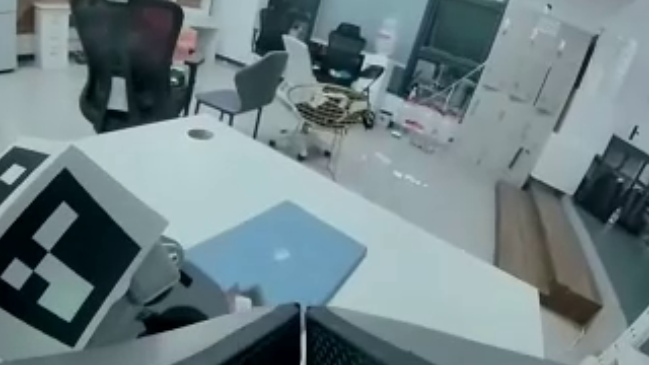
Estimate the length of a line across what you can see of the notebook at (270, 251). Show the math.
Actual size ≈ 16.7 cm
Endpoints: (221, 231), (343, 282)
Apparent size = √((343 - 221)² + (282 - 231)²) = 132 px
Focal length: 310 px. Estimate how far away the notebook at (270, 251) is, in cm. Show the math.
Distance = focal length · actual size / apparent size = 310 · 16.7 / 132 = 39.2 cm
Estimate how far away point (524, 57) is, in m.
2.631
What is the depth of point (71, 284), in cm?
9.3
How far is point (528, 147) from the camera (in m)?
2.815
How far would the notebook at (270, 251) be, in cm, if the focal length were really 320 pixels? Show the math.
Distance = focal length · actual size / apparent size = 320 · 16.7 / 132 = 40.5 cm
